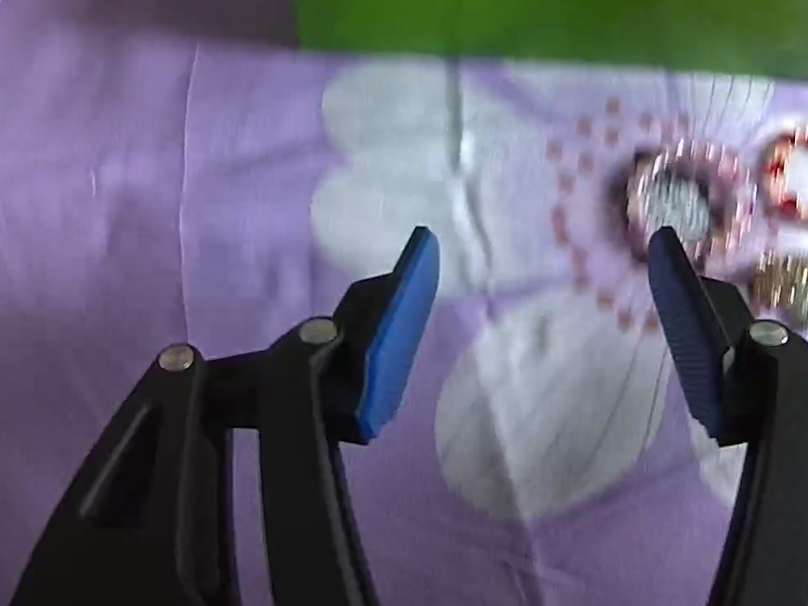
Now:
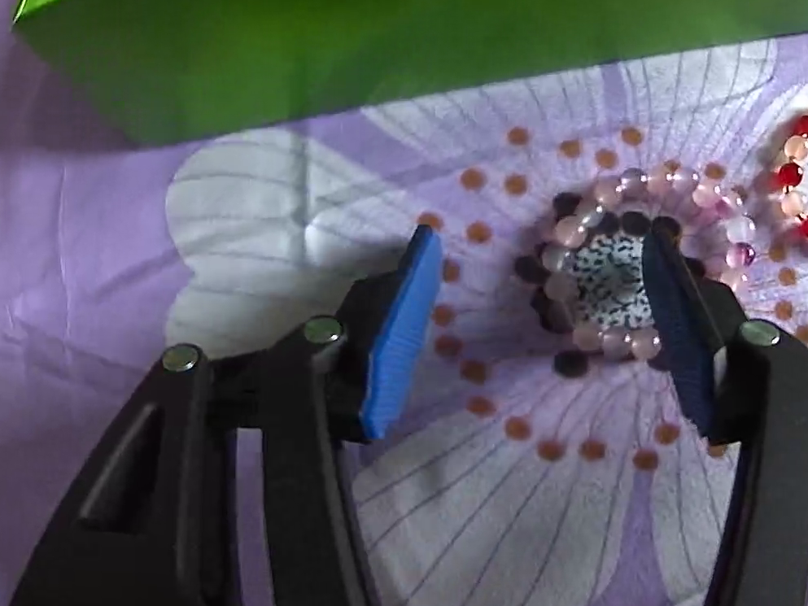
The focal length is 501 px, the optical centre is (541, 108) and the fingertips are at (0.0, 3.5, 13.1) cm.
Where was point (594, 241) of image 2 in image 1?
[657, 184]
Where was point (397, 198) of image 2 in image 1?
[529, 130]
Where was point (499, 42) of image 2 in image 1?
[597, 39]
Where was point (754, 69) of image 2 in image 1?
[760, 96]
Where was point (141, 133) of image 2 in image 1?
[310, 37]
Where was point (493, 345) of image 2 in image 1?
[593, 241]
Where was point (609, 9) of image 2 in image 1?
[672, 36]
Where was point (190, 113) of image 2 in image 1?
[358, 30]
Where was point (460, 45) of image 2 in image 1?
[572, 35]
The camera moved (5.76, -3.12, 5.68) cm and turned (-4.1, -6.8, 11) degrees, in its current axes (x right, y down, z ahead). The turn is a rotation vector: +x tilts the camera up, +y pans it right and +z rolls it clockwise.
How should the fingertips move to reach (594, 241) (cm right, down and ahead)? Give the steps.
In image 1: (657, 184)
Lens distortion: small
With the camera's turn undone = (657, 184) rotated by (4.1, 6.8, -11) degrees = (730, 120)
Parallax in x = 730 - 594 = 136 px
Pixels from centre = 730 - 541 = 189 px
Depth = (focal length * move right - pixels from centre * move ahead) / parallax = (501 * 5.76 - 189 * 5.68) / 136 = (2885.76 - 1073.52) / 136 = 1812.24 / 136 = 13.3 cm
Right of the camera = (x - centre x) * depth / focal length = (594 - 541) * 13.3 / 501 = 1.4 cm
Down from the camera = (y - centre y) * depth / focal length = (241 - 108) * 13.3 / 501 = 3.5 cm
Offset = (right, down, depth) - fingertips = (1.4, 3.5, 13.3) - (0.0, 3.5, 13.1) = (1.4, 0.0, 0.2) cm
Between the fingers? yes
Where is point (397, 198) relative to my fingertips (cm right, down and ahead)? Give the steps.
In image 1: (529, 130)
Lens distortion: small
With the camera's turn undone = (529, 130) rotated by (4.1, 6.8, -11) degrees = (589, 91)
Parallax in x = 589 - 397 = 192 px
Pixels from centre = 589 - 541 = 48 px
Depth = (focal length * move right - pixels from centre * move ahead) / parallax = (501 * 5.76 - 48 * 5.68) / 192 = (2885.76 - 272.64) / 192 = 2613.12 / 192 = 13.6 cm
Right of the camera ~ -4.1 cm
Down from the camera ~ 2.5 cm
Offset = (right, down, depth) - fingertips = (-4.1, 2.5, 13.6) - (0.0, 3.5, 13.1) = (-4.1, -1.0, 0.5) cm
Between the fingers? maybe
